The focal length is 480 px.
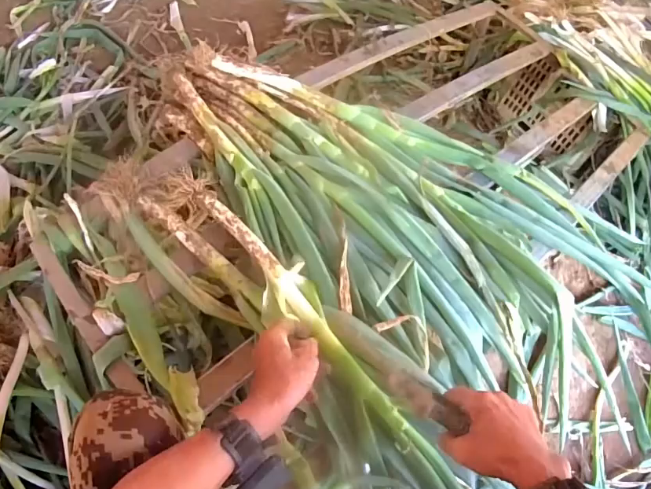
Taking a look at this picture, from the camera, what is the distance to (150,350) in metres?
0.586

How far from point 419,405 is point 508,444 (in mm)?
103

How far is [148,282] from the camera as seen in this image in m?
0.645

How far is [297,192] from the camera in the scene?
704 millimetres

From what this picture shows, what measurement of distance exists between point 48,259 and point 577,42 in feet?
4.405

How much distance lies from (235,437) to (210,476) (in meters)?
0.043

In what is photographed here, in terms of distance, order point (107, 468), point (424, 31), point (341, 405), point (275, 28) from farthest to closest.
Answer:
point (275, 28), point (424, 31), point (341, 405), point (107, 468)

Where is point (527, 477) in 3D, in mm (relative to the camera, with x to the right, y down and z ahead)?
(181, 202, 366)

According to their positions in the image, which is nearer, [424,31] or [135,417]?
[135,417]

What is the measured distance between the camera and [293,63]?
1340mm

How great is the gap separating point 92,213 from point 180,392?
32.0cm

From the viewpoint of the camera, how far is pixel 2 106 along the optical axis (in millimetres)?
1114

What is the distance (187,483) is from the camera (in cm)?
36.6

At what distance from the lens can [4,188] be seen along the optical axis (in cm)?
94.8

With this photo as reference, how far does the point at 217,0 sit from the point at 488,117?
38.18 inches

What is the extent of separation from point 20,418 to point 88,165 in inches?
24.35

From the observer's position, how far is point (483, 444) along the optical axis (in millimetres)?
403

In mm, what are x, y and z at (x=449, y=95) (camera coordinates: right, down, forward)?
(242, -308, 922)

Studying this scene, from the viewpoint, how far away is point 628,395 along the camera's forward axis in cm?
96.0

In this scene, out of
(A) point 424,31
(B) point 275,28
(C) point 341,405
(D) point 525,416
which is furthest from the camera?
(B) point 275,28

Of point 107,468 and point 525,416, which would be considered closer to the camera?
point 107,468

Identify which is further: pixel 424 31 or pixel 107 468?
pixel 424 31

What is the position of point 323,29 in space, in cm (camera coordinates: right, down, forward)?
(-1.4, -70.3, 146.2)
